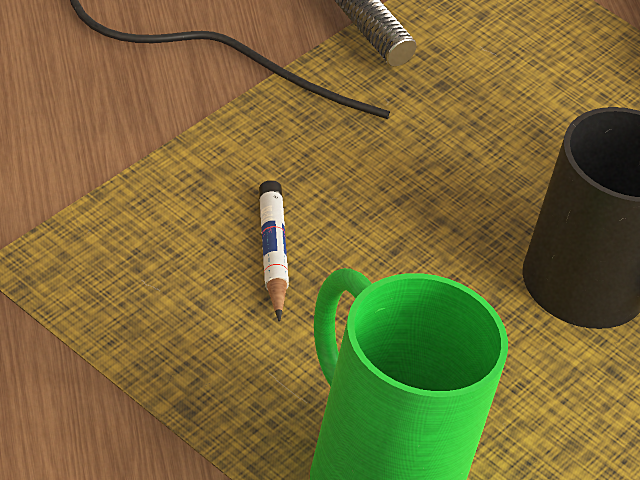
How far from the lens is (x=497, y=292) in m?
1.108

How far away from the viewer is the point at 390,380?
2.999ft

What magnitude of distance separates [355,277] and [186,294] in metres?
0.131

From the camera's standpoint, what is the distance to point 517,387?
3.496 ft

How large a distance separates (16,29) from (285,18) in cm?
15.1

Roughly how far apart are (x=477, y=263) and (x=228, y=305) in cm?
13.5

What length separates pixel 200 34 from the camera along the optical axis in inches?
47.33

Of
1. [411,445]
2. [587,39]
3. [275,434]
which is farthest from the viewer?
[587,39]

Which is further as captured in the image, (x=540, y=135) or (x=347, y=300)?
(x=540, y=135)

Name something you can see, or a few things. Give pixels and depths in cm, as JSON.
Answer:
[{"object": "mug", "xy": [412, 351], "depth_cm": 99.2}]

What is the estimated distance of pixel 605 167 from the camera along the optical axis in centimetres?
110.6

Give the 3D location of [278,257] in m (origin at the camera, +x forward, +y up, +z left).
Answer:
(1.085, -0.009, 0.020)

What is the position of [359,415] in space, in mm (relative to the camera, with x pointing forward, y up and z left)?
(937, -75, -17)

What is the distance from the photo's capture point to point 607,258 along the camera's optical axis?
3.491ft

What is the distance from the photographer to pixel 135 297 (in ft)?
3.503

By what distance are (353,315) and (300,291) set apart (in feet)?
0.502

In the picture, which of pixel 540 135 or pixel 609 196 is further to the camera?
pixel 540 135

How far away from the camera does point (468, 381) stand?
3.222 ft
